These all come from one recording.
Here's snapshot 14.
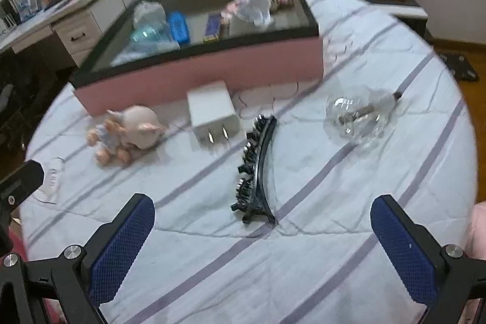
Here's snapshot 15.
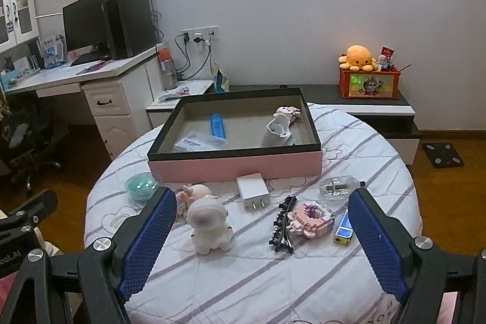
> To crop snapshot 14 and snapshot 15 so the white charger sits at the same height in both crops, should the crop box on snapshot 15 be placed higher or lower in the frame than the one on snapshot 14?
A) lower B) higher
A) lower
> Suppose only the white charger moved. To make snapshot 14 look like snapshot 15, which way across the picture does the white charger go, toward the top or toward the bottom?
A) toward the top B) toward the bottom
B) toward the bottom
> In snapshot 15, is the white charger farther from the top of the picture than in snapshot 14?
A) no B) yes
B) yes
